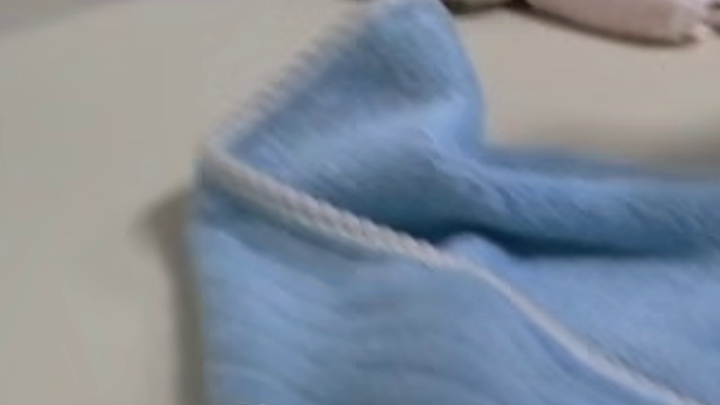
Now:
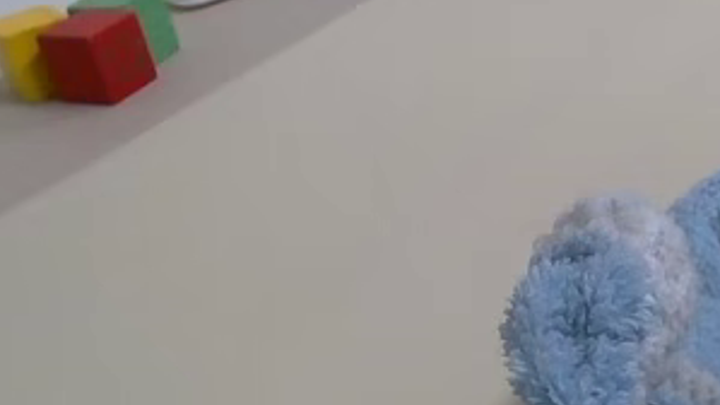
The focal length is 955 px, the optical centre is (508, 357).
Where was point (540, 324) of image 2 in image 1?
moved
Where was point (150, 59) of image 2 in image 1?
out of view
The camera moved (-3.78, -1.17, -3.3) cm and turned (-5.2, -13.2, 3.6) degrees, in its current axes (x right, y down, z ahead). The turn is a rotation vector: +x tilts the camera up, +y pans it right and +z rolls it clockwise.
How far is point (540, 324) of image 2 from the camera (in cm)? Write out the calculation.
Match in image 1: it moved, so can't triangulate
Depth: about 9.7 cm
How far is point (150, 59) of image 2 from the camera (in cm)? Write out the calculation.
Match in image 1: out of view, so can't triangulate
Depth: about 52.2 cm
